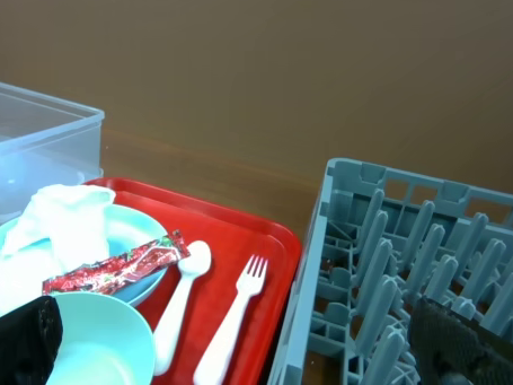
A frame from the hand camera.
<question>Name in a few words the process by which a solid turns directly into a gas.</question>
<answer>Sublimation</answer>
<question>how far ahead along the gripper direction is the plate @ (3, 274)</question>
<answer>20.2 centimetres</answer>
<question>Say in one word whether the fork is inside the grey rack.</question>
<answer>No</answer>
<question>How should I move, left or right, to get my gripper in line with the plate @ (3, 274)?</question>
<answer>left</answer>
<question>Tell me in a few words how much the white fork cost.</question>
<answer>Can't tell from the photo</answer>
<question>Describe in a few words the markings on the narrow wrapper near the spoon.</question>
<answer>Red with white or silvery markings</answer>
